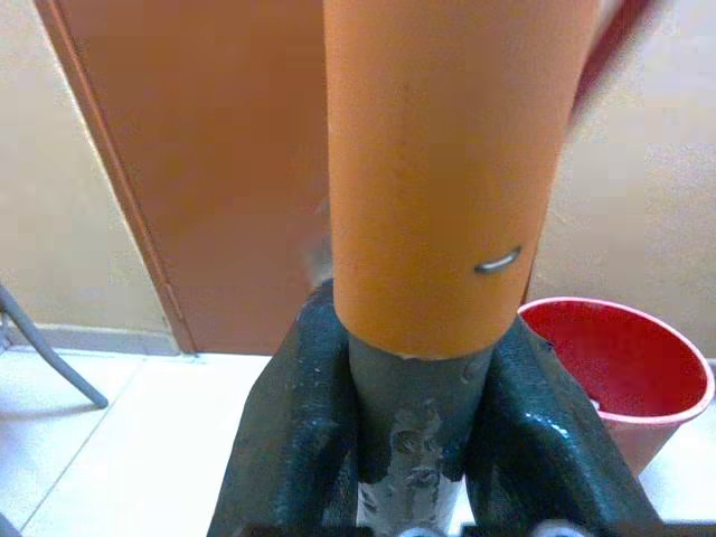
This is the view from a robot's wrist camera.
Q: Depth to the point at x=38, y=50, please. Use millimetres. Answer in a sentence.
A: The range from the camera to the point at x=38, y=50 is 780 mm.
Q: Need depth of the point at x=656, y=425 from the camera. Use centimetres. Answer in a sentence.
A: From the lens, the point at x=656, y=425 is about 64.2 cm away.
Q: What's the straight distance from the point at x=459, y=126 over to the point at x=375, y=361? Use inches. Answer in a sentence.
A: The actual distance between the point at x=459, y=126 and the point at x=375, y=361 is close to 1.2 in.
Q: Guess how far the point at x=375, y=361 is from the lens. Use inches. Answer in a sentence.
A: Seen from the camera, the point at x=375, y=361 lies at a depth of 2.4 in.
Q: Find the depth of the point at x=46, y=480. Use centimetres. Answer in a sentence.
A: The depth of the point at x=46, y=480 is 89.2 cm.
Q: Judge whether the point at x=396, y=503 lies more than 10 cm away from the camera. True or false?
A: false
